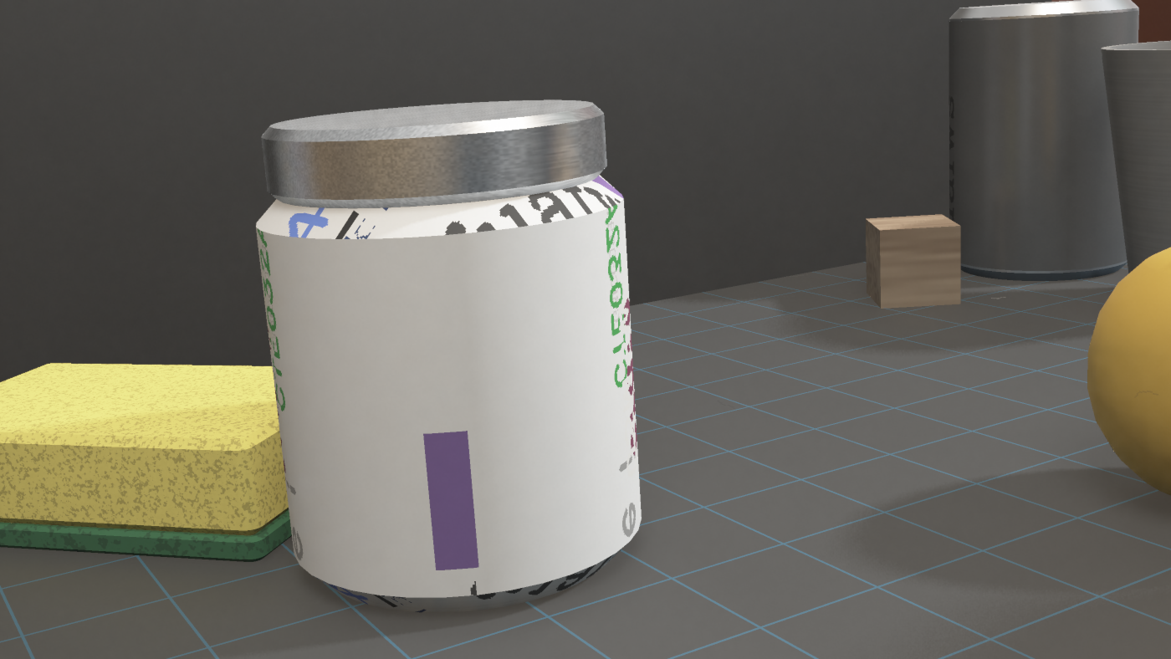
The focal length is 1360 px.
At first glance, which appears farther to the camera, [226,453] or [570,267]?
[226,453]

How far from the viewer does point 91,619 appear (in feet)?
0.929

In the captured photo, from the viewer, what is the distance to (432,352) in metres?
0.257

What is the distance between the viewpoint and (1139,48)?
20.26 inches

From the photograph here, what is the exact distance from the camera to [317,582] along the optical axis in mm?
295

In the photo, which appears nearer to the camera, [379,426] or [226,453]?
[379,426]

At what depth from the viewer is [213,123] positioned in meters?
0.764

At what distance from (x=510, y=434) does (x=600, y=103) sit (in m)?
0.651

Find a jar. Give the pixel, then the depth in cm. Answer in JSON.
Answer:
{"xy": [451, 350], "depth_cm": 25.7}

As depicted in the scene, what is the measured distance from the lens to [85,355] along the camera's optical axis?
2.454 feet

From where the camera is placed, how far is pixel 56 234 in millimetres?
730

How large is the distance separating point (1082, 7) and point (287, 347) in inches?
14.96

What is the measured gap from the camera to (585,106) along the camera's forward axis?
277mm

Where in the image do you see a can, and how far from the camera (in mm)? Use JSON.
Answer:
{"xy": [1035, 139], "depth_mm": 537}

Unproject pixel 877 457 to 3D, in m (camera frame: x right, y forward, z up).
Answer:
(0.076, 0.352, -0.033)

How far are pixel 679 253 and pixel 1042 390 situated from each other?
549 mm

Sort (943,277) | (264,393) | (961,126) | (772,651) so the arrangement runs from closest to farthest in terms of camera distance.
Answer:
(772,651), (264,393), (943,277), (961,126)

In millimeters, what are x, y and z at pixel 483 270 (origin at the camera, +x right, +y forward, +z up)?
(-19, 255, 11)

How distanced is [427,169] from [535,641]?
9.2cm
